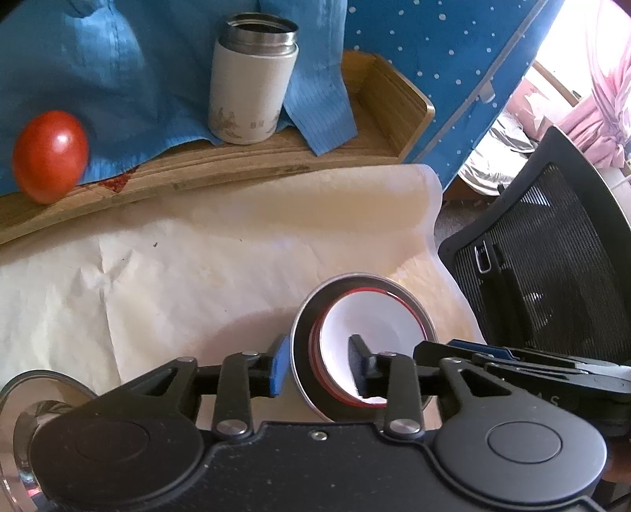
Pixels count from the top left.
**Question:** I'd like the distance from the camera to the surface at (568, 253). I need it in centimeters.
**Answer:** Approximately 37.1 centimeters.

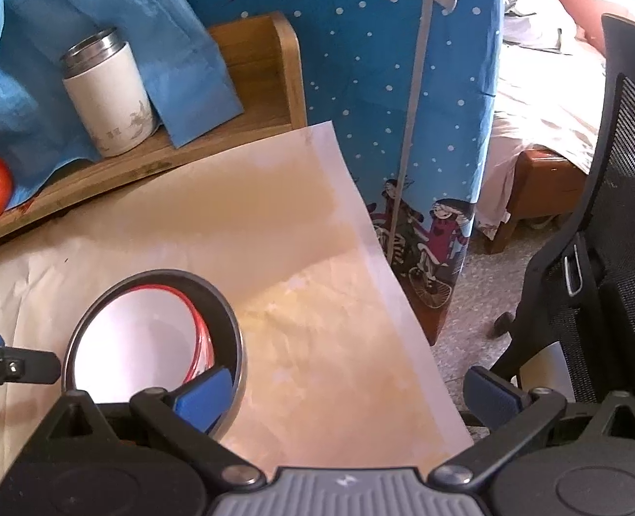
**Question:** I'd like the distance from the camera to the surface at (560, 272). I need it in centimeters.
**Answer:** Approximately 44.3 centimeters.

